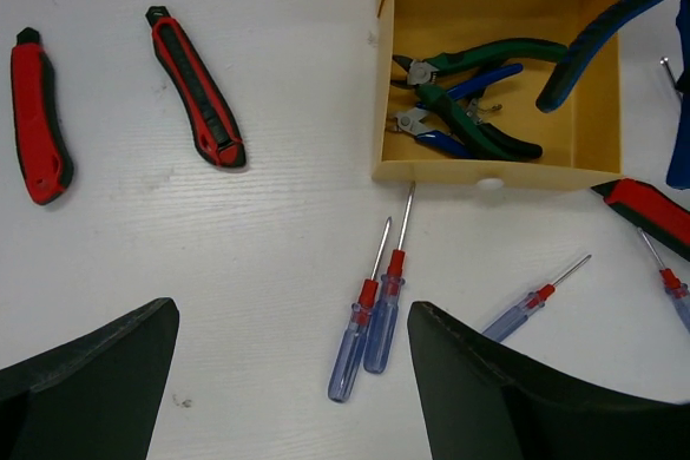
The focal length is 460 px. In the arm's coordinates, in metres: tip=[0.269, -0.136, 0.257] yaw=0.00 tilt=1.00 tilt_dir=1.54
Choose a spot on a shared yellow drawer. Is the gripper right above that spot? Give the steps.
Shared yellow drawer: pixel (434, 8)
Where the gripper would land: (289, 312)
Offset right in the image ≈ 0.129 m
Offset up in the image ≈ 0.272 m
Image right, in the arm's axes = (cos(yaw), sin(yaw)) = (cos(0.00), sin(0.00)) = (1.000, 0.000)
Image up, in the arm's axes = (-sin(yaw), cos(yaw)) = (0.000, 1.000)
Move = offset right * image right + offset up * image up = 0.129 * (1.000, 0.000) + 0.272 * (0.000, 1.000) = (0.129, 0.272) m
New position = tip + move = (0.269, -0.136) + (0.129, 0.272) = (0.398, 0.136) m
Length of the move = sqrt(0.129^2 + 0.272^2) = 0.301 m
Lined up (within 0.02 m)? 0.301 >= 0.02, so no
